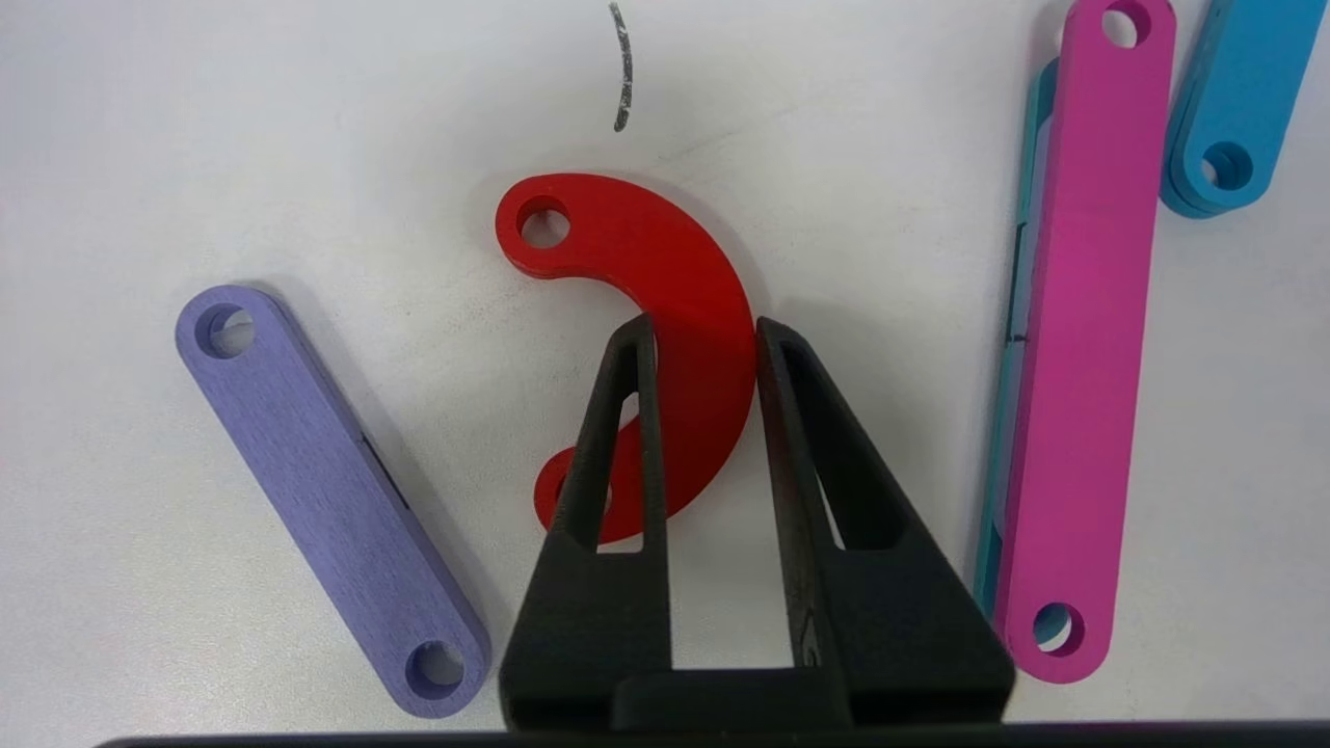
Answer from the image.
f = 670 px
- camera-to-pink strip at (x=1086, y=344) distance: 4.8 inches
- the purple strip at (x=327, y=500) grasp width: 0.8 inches
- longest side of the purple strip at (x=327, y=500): 3.5 inches
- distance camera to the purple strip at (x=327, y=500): 4.7 inches
